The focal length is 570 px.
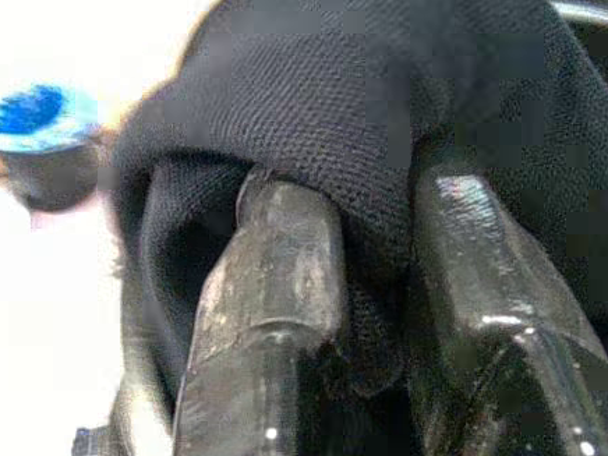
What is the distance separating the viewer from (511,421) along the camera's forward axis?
0.060m

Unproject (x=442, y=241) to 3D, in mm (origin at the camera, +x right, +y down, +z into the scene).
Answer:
(16, 1, 66)

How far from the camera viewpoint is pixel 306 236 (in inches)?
2.51

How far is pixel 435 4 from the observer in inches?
3.40

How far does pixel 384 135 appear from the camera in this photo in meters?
0.070

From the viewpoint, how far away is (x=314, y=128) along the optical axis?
2.69 inches

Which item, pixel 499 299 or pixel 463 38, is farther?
pixel 463 38

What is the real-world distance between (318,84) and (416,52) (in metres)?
0.017

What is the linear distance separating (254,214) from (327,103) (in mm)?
16

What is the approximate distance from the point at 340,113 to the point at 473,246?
2.2 cm

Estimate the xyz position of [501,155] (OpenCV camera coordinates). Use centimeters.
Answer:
(3.6, -1.3, 10.4)

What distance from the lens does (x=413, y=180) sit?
7.6cm

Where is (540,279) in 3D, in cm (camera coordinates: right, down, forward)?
(2.6, 0.6, 6.4)

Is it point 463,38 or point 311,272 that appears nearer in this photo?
point 311,272

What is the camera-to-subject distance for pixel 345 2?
8.5cm

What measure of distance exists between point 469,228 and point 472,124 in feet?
0.116

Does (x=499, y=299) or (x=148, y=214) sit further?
(x=148, y=214)

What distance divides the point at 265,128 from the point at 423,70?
0.025 m

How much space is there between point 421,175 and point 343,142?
0.56 inches

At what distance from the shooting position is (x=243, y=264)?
0.209 ft

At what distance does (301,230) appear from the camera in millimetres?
64
